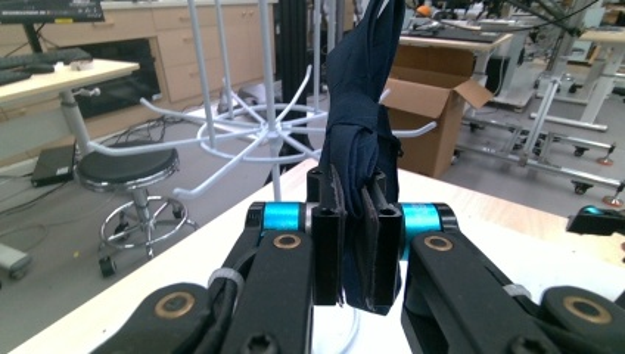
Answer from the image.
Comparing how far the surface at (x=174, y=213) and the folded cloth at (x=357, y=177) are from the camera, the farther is the surface at (x=174, y=213).
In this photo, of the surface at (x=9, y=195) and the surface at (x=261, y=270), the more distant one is the surface at (x=9, y=195).
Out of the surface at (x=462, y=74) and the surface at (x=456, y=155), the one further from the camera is the surface at (x=456, y=155).
